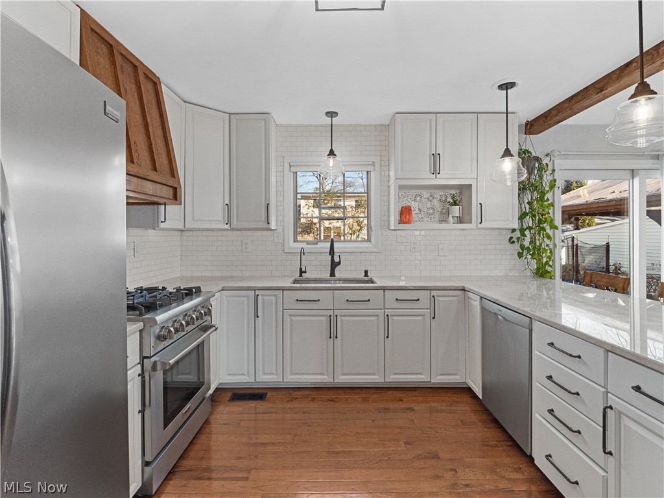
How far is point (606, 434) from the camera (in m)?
1.216
